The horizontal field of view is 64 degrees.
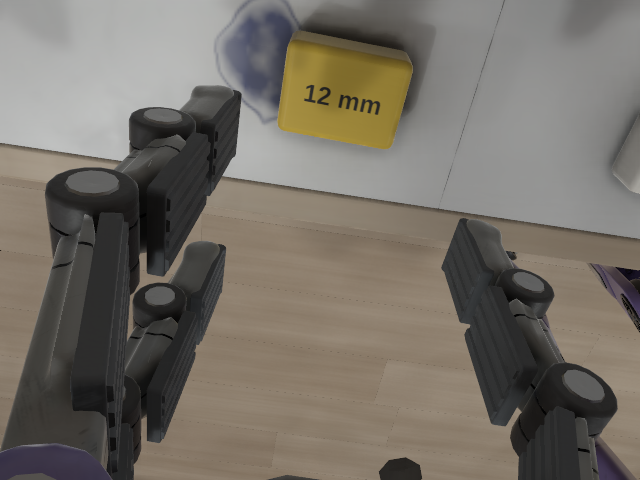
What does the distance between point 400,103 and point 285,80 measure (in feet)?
0.172

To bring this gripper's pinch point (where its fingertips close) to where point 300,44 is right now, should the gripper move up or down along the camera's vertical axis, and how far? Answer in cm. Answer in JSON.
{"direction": "up", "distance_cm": 8.7}

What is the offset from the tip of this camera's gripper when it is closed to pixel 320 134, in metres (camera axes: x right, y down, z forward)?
(-0.006, -0.053, 0.085)

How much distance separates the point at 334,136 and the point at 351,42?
0.043 metres

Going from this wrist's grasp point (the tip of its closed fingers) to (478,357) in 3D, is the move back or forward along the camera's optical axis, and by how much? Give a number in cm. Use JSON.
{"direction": "back", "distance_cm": 2.0}

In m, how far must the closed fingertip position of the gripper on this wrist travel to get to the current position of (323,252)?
1.062

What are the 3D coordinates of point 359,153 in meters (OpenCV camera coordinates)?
(0.021, -0.046, 0.271)

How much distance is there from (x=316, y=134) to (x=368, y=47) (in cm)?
4.5

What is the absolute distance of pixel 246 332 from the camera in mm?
1368

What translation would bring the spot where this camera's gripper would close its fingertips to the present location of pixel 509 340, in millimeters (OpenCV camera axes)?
(38, 20, -35)

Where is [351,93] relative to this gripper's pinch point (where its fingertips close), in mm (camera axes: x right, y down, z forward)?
(8, -69, 73)

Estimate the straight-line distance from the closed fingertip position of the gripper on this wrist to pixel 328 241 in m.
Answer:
1.044

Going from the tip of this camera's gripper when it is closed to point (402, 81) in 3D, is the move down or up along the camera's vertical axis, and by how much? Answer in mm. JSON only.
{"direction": "up", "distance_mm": 73}

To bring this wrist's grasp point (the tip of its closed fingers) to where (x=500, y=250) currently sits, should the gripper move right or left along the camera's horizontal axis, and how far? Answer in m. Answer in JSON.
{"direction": "right", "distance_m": 0.048}

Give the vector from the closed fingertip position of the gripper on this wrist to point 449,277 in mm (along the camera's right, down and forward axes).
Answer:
(36, 9, 11)

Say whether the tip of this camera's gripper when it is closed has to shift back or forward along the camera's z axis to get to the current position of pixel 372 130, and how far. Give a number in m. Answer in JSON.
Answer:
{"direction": "forward", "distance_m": 0.082}

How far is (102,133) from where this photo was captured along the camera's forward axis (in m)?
0.270

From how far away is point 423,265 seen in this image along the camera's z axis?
1225mm

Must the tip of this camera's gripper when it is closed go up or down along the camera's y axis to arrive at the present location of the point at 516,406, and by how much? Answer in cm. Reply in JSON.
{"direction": "down", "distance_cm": 3.5}

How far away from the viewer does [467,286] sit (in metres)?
0.148
